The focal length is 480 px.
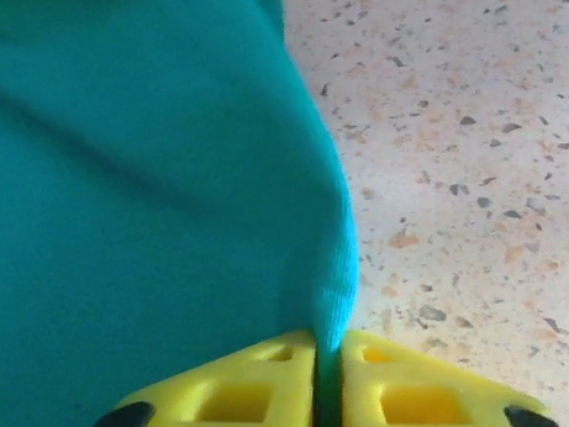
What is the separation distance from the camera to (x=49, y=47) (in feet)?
0.428

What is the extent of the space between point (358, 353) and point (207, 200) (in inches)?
1.97

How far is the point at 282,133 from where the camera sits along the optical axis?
11.0cm

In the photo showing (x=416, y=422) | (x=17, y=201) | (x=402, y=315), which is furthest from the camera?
(x=17, y=201)

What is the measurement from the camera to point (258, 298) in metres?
0.103

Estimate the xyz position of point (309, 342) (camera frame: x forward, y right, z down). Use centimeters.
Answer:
(8.4, 0.4, 2.2)

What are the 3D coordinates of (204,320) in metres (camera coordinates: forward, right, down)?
(0.103, -0.016, 0.022)

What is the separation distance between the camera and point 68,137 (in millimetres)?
121

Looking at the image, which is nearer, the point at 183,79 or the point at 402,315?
the point at 402,315

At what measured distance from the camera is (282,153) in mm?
109

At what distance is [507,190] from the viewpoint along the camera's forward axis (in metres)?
0.102

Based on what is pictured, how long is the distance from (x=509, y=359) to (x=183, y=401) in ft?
0.200

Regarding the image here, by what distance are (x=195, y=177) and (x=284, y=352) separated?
0.048 m

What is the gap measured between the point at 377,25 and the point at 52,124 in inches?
3.42

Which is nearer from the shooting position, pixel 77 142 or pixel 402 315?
pixel 402 315

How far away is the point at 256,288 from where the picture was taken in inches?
4.08

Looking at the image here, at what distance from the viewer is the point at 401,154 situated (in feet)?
0.358

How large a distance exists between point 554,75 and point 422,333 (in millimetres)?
70

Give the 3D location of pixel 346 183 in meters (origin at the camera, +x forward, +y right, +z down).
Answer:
(0.107, 0.014, -0.007)

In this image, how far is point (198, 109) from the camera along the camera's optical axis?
0.116 m

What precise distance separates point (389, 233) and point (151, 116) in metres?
0.063

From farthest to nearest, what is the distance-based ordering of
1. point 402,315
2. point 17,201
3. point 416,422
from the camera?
point 17,201, point 402,315, point 416,422
